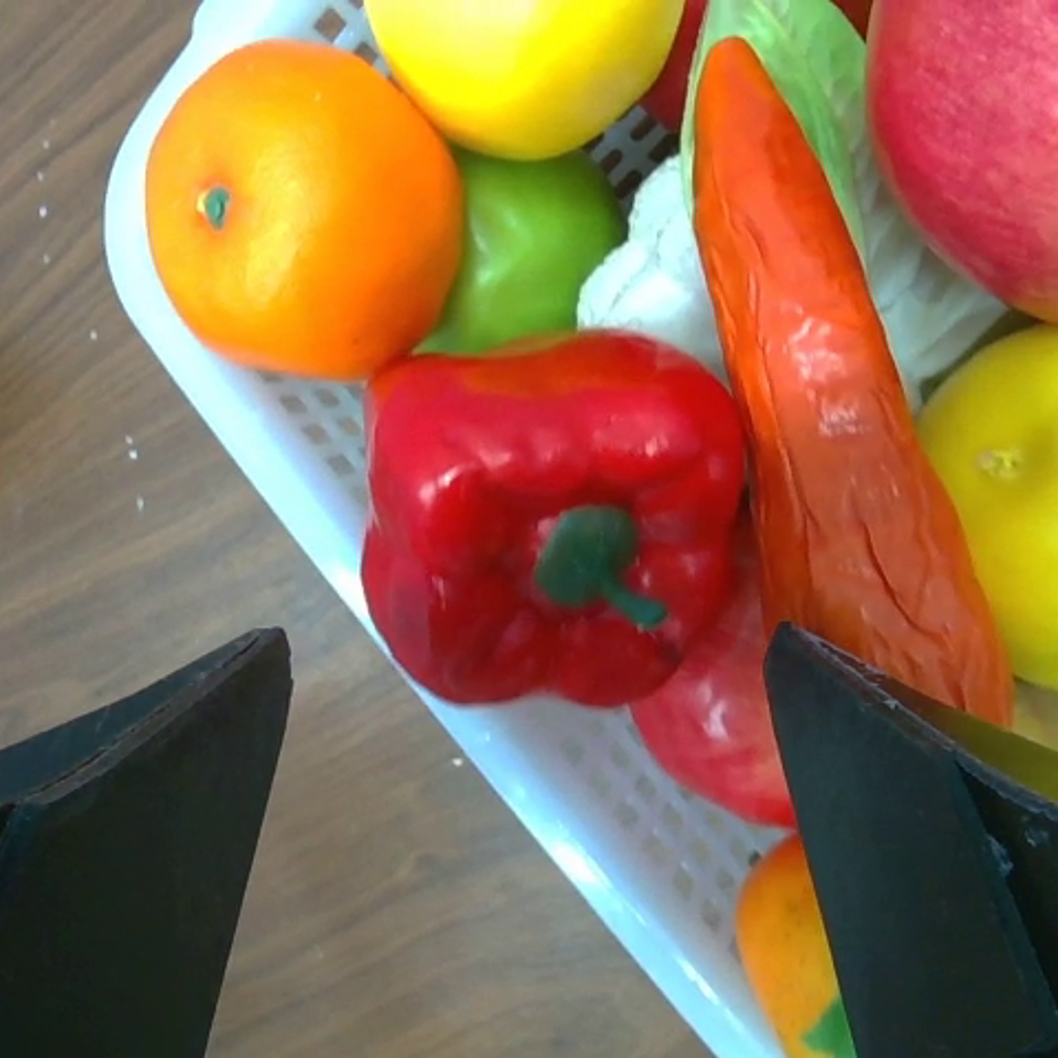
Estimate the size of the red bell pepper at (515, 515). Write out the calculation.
Physical size ≈ 6.8 cm
Opposite edges: (370, 512), (736, 522)
Size in pixels = √((736 - 370)² + (522 - 512)²) = 366 px
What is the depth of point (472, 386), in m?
0.155
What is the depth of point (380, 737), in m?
0.333
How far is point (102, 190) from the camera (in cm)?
34.0
